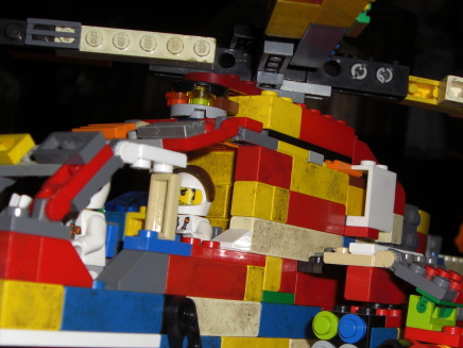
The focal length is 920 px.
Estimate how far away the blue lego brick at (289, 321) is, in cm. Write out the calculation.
Endpoints: (261, 305), (320, 310)
Actual size ~ 1.7 cm
Size in the image = sqrt((320 - 261)**2 + (310 - 305)**2) = 59 px
Depth = focal length * actual size / size in the image = 920 * 1.7 / 59 = 26.5 cm
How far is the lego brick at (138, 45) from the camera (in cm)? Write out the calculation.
Endpoints: (79, 39), (215, 51)
Actual size ~ 4.1 cm
Size in the image = sqrt((215 - 79)**2 + (51 - 39)**2) = 137 px
Depth = focal length * actual size / size in the image = 920 * 4.1 / 137 = 27.5 cm
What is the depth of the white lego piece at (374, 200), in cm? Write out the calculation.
Endpoints: (370, 160), (370, 229)
Actual size ~ 2.2 cm
Size in the image = 229 - 160 = 69 px
Depth = focal length * actual size / size in the image = 920 * 2.2 / 69 = 29.3 cm
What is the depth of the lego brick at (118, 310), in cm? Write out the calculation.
Endpoints: (62, 308), (162, 314)
Actual size ~ 2.3 cm
Size in the image = sqrt((162 - 62)**2 + (314 - 308)**2) = 100 px
Depth = focal length * actual size / size in the image = 920 * 2.3 / 100 = 21.2 cm
